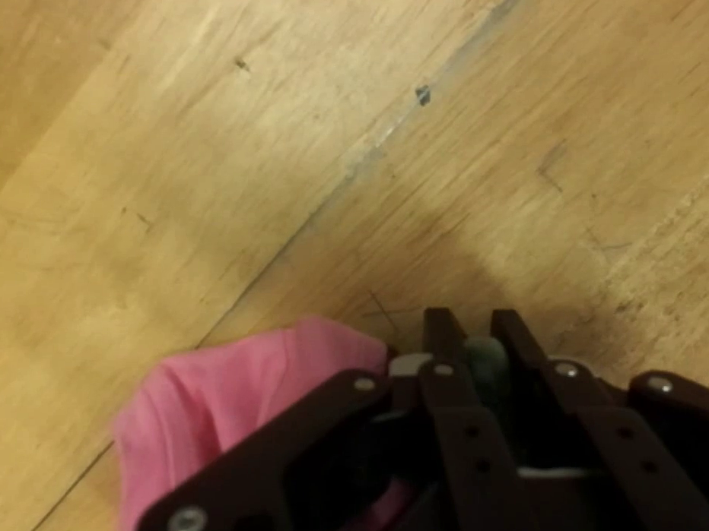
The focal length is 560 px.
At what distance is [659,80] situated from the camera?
157 millimetres

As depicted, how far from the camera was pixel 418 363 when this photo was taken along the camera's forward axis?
13.9 cm

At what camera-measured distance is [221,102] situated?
167mm

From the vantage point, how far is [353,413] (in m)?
0.111

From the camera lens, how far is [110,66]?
6.58 inches

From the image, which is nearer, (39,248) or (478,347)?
(478,347)

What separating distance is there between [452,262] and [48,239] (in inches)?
4.96

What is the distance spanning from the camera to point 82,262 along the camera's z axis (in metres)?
0.178

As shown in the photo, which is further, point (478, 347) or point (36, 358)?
point (36, 358)

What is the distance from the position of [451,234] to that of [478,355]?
0.127 ft

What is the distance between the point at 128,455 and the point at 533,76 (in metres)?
0.171

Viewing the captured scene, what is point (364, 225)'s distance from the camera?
170mm

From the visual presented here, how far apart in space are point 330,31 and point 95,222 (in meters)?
0.092

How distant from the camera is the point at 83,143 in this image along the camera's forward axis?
172mm

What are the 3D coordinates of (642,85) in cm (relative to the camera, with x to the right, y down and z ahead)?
(8.2, -5.2, 15.8)

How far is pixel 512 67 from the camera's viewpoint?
159 mm

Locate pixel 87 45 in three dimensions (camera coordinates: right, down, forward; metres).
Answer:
(-0.078, -0.064, 0.166)

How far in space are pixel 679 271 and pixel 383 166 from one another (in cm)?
9.5

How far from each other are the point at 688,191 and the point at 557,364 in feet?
0.246

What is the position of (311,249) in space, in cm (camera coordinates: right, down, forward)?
(-1.3, -0.5, 17.2)
